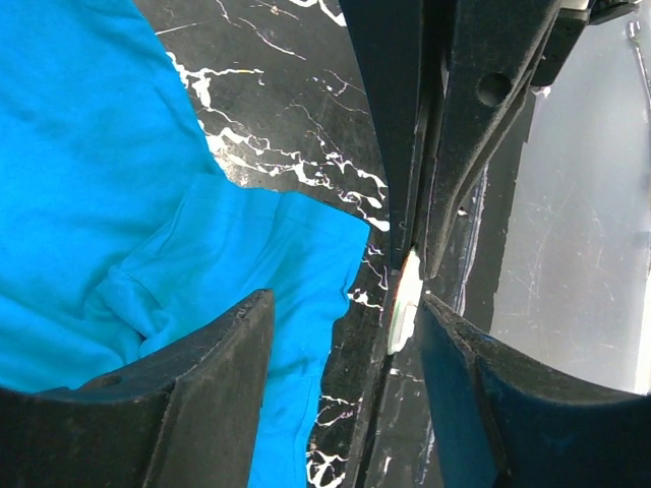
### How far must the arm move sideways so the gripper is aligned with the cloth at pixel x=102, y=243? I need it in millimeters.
Left 135 millimeters

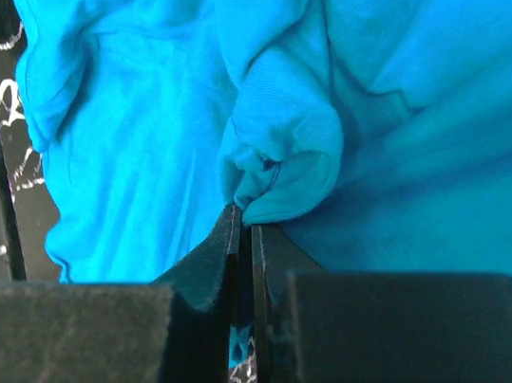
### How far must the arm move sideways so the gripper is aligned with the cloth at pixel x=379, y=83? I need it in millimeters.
Right 46 millimeters

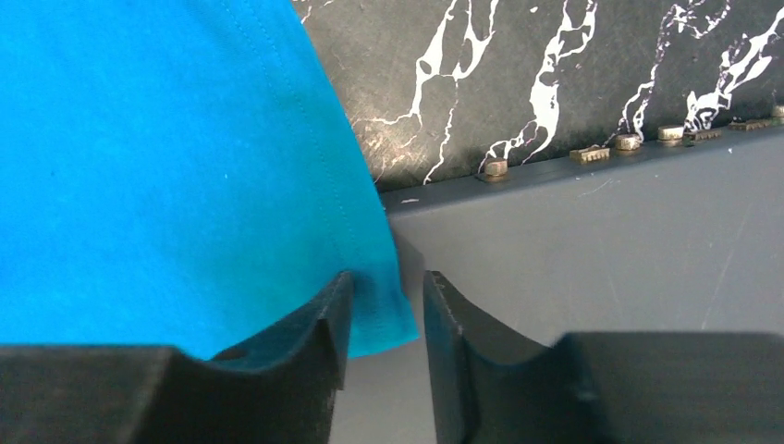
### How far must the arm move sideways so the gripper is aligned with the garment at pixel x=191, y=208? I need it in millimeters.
Left 70 millimeters

